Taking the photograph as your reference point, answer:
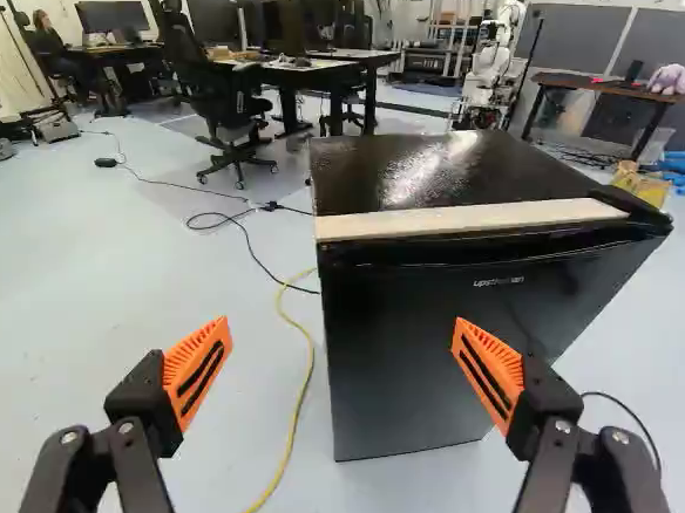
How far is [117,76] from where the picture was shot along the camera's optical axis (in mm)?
4249

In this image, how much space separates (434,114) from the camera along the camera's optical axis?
4142mm

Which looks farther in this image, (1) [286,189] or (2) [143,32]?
(2) [143,32]

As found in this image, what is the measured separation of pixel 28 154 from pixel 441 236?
4450 mm

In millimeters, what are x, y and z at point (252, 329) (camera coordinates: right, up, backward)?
(-377, -312, -1163)

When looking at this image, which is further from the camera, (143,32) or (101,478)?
(143,32)

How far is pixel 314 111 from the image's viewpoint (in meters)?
4.004

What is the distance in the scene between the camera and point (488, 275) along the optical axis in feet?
1.174

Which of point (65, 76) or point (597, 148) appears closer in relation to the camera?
point (597, 148)

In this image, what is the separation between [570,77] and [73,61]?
21.194ft

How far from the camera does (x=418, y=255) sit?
334mm

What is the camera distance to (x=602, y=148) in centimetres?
265.6

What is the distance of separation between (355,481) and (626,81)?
3.495 metres

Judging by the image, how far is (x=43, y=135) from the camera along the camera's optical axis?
3.155m

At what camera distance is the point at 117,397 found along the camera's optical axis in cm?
10.8

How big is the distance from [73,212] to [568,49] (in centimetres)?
417.5

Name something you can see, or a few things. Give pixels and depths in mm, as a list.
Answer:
- fridge [425,360]: 473 mm

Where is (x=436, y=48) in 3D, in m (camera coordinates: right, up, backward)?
(1.731, 3.806, -5.200)
